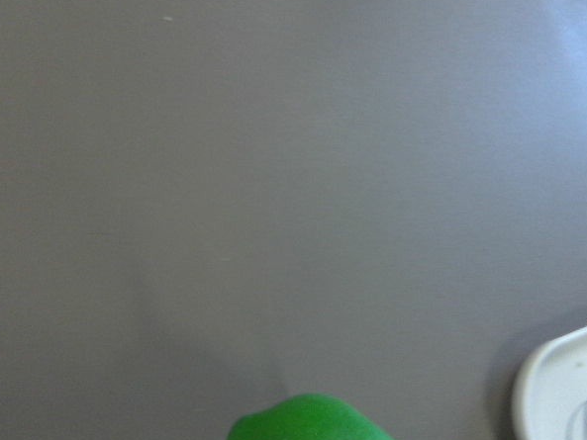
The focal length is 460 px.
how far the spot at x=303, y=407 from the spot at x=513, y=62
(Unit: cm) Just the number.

25.5

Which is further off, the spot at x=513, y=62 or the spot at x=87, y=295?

spot at x=513, y=62

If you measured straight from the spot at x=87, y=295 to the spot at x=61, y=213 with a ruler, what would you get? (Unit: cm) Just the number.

3.6

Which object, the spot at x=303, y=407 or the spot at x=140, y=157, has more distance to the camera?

spot at x=140, y=157

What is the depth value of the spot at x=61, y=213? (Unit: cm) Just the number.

19.2

